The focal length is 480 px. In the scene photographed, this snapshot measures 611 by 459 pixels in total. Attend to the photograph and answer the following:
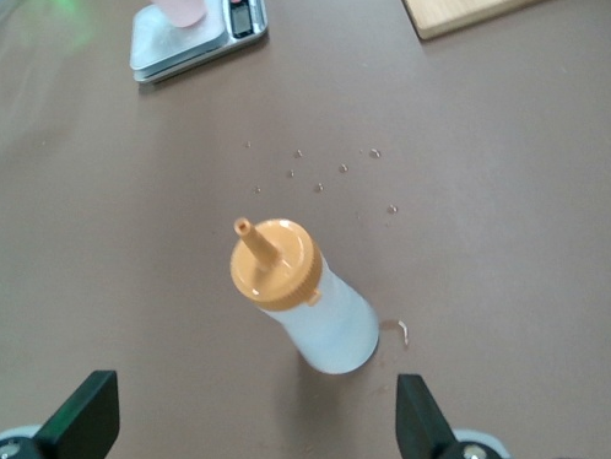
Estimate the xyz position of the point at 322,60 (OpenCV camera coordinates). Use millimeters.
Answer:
(20, -209, 580)

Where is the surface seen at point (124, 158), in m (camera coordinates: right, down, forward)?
(-0.237, -0.093, 0.612)

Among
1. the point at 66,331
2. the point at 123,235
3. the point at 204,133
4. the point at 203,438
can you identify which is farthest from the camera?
the point at 204,133

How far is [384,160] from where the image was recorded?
1.581 feet

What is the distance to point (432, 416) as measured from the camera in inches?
4.85

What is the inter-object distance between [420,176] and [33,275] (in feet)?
1.524

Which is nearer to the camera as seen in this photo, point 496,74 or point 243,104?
point 496,74

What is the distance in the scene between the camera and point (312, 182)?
49.7 cm

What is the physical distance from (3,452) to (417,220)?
1.250ft

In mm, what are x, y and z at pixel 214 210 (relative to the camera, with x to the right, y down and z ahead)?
(-101, -21, 523)

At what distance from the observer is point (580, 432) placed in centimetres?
32.9

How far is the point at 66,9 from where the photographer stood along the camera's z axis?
87.0 cm

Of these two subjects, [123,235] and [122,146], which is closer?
[123,235]

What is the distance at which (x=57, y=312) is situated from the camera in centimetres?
52.7

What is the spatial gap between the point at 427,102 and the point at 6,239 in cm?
55.5

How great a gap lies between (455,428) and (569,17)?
42.6 cm

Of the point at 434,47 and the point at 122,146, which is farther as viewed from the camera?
the point at 122,146

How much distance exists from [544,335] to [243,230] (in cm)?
25.1

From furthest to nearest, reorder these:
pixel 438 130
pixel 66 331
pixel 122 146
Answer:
pixel 122 146 > pixel 66 331 > pixel 438 130

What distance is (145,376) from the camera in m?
0.454

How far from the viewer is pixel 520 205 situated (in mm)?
415

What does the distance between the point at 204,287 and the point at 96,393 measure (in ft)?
1.140

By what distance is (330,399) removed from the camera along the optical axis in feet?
1.284
